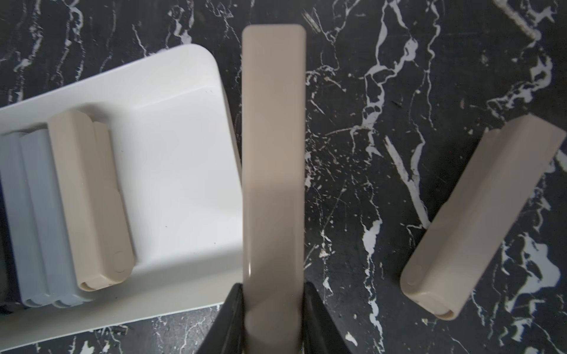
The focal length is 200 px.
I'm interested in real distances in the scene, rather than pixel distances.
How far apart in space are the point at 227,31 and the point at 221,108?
78mm

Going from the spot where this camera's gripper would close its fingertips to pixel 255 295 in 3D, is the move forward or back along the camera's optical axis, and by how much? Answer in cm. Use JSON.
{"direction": "back", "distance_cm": 1.9}

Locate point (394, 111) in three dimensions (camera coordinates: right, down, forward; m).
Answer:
(0.105, -0.056, 0.178)

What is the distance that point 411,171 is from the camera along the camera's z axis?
17.1cm

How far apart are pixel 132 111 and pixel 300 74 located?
0.203 m

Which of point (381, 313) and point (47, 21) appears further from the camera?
point (47, 21)

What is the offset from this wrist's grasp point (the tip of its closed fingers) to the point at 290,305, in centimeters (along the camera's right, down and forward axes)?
(0.5, -0.5, -1.9)

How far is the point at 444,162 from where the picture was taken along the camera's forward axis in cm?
16.9

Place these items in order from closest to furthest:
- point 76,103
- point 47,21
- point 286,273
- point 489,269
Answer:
1. point 286,273
2. point 489,269
3. point 76,103
4. point 47,21

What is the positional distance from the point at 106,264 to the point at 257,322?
15.2cm

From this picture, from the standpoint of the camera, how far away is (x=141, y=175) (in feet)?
0.639

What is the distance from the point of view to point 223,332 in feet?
0.212

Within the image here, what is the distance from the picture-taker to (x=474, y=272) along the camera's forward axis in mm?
130

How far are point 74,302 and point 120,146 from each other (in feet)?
0.427

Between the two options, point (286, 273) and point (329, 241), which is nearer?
point (286, 273)

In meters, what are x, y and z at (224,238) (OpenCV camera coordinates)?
(-0.048, 0.051, 0.181)

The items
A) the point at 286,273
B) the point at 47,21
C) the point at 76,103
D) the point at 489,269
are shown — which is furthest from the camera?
the point at 47,21

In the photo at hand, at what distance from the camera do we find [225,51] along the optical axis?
0.660ft

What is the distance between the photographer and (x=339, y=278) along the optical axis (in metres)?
0.168

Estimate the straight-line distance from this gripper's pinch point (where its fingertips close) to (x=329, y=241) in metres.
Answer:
0.089

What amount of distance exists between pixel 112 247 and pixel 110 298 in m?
0.055

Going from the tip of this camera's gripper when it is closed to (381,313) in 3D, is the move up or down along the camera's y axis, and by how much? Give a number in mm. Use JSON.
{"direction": "down", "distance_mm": 52}

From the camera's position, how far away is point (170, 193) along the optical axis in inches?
7.49

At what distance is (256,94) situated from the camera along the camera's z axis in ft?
0.257

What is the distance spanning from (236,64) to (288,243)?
184 millimetres

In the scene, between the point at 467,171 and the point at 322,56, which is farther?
the point at 322,56

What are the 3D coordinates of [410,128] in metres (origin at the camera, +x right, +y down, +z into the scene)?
(0.118, -0.041, 0.175)
